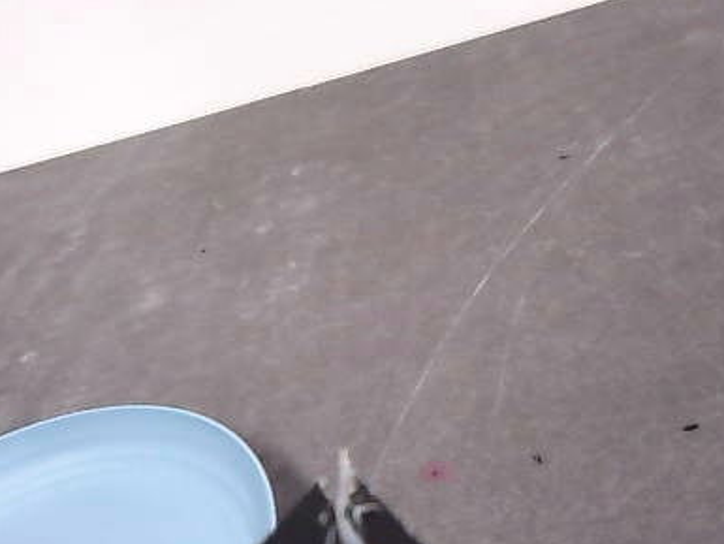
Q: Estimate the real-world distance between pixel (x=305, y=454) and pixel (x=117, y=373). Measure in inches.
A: about 5.5 inches
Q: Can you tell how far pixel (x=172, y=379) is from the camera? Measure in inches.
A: about 16.1 inches
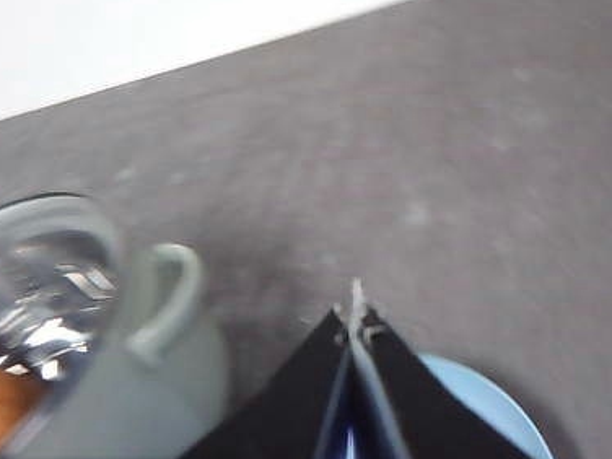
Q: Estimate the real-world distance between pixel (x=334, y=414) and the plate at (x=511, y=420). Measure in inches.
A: about 11.8 inches
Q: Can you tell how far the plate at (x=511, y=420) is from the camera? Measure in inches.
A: about 14.7 inches
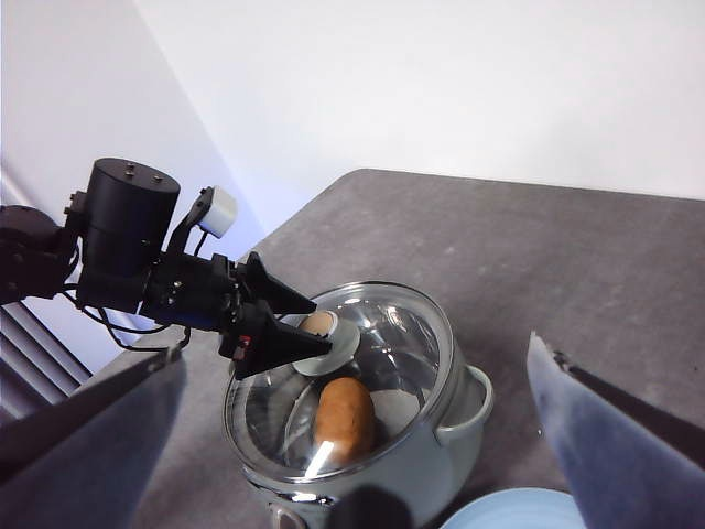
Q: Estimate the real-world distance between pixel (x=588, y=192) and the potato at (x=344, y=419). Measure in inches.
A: about 21.7 inches
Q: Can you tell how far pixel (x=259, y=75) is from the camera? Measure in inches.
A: about 48.6 inches
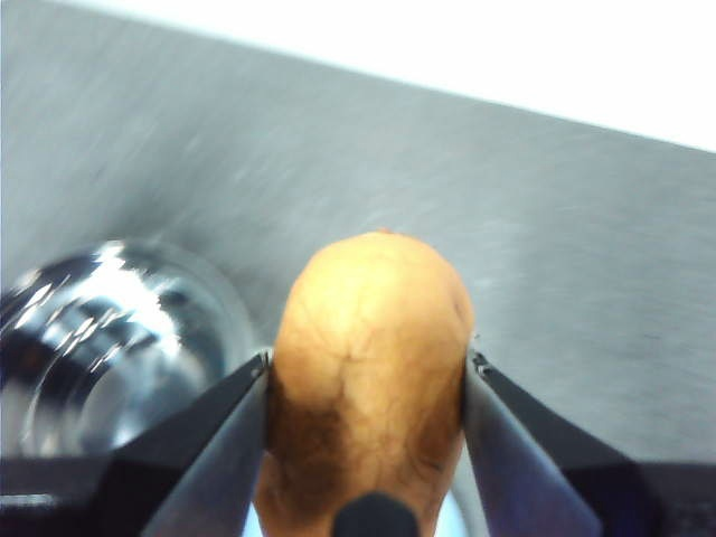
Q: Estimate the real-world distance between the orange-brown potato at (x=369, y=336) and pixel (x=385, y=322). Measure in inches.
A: about 0.2 inches
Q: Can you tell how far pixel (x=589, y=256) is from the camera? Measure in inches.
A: about 23.1 inches
